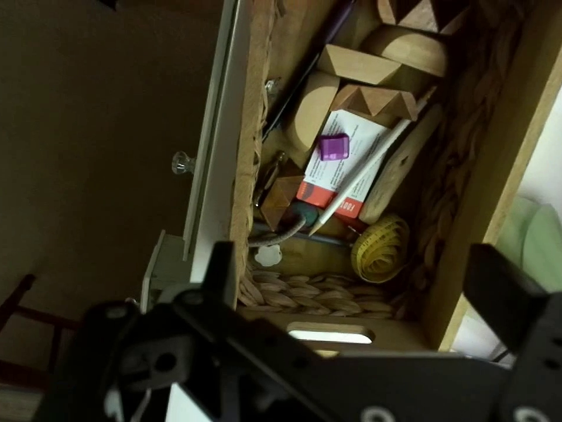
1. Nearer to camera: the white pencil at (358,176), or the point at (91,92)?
the white pencil at (358,176)
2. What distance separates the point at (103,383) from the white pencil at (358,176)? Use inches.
around 13.4 inches
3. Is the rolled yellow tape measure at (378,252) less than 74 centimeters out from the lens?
yes
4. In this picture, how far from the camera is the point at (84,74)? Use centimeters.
around 122.2 centimeters
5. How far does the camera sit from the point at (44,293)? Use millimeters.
around 1508 millimeters
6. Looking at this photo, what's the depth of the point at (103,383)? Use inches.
around 3.3 inches
